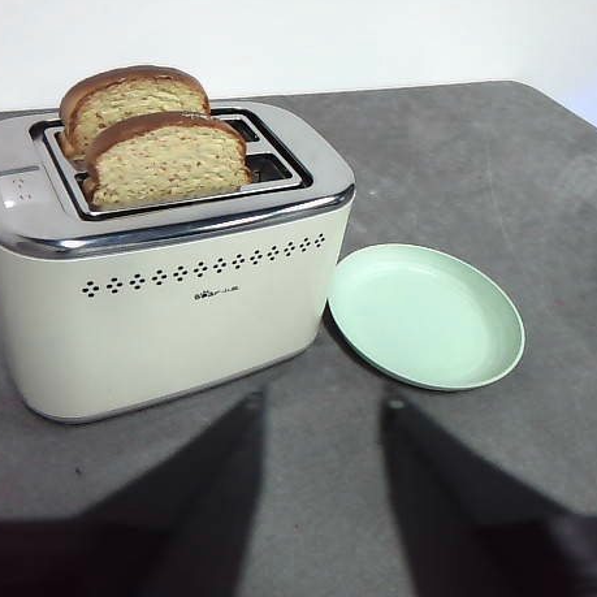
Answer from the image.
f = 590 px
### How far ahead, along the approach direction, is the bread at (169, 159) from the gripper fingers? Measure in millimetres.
262

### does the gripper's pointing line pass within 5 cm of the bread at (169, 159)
Nope.

